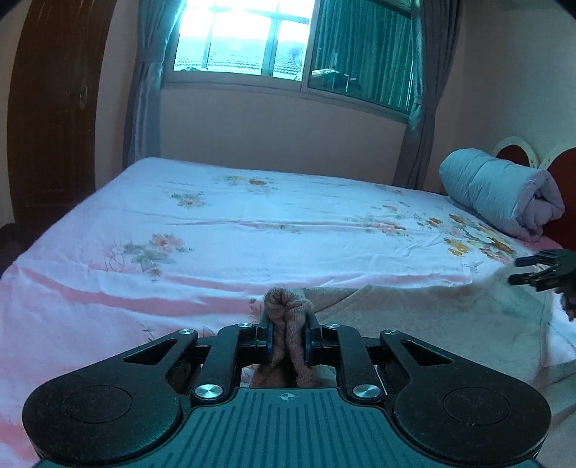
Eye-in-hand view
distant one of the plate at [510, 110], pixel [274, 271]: Plate not found
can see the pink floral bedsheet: Yes
